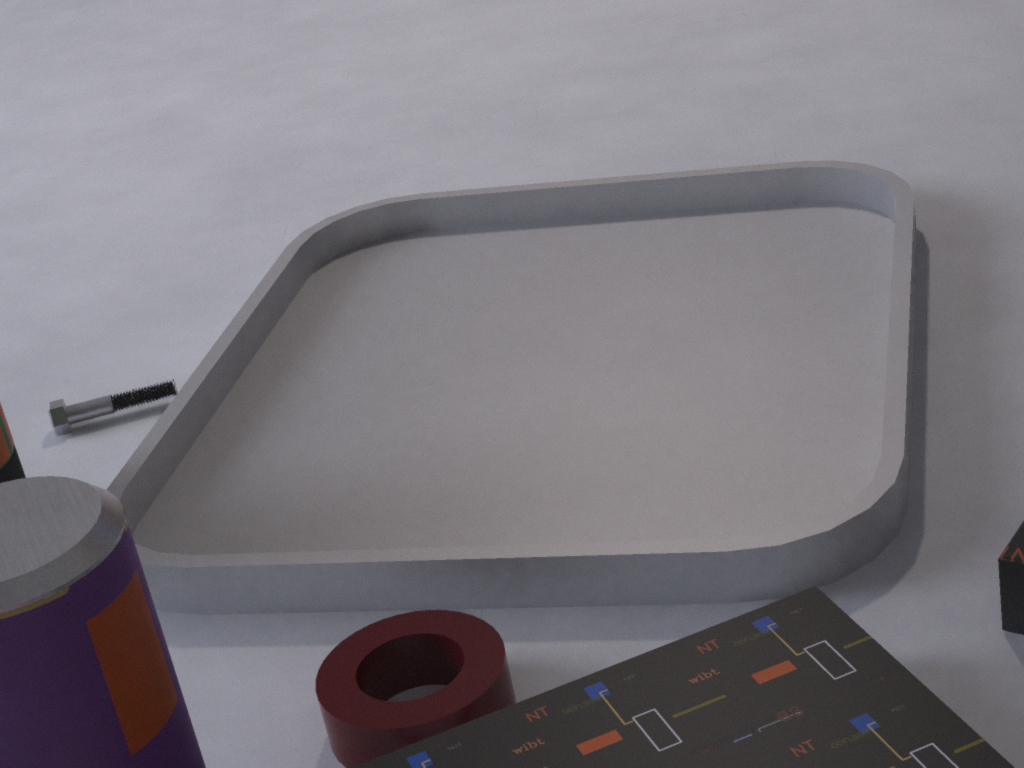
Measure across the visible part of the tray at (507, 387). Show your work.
Actual size ≈ 28.2 cm
Edge pixels: (176, 395), (912, 378)
Apparent size = √((912 - 176)² + (395 - 378)²) = 736 px
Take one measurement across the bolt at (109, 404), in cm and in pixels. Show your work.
Actual size ≈ 5.2 cm
Edge pixels: (50, 420), (176, 388)
Apparent size = √((176 - 50)² + (420 - 388)²) = 130 px
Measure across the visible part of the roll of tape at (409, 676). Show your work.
Actual size ≈ 5.6 cm
Edge pixels: (321, 711), (502, 640)
Apparent size = √((502 - 321)² + (711 - 640)²) = 194 px
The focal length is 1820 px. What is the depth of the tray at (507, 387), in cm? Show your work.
Depth = focal length × actual size / apparent size = 1820 × 28.2 / 736 = 69.7 cm
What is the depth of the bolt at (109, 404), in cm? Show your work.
Depth = focal length × actual size / apparent size = 1820 × 5.2 / 130 = 72.8 cm
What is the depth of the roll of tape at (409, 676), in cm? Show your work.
Depth = focal length × actual size / apparent size = 1820 × 5.6 / 194 = 52.5 cm
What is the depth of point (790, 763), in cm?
45.0
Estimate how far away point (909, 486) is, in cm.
59.7
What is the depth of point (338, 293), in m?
0.812
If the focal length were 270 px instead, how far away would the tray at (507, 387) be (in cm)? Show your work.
Depth = focal length × actual size / apparent size = 270 × 28.2 / 736 = 10.3 cm
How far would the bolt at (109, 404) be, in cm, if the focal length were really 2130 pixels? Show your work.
Depth = focal length × actual size / apparent size = 2130 × 5.2 / 130 = 85.2 cm
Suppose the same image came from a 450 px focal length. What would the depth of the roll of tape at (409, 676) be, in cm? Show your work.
Depth = focal length × actual size / apparent size = 450 × 5.6 / 194 = 13.0 cm
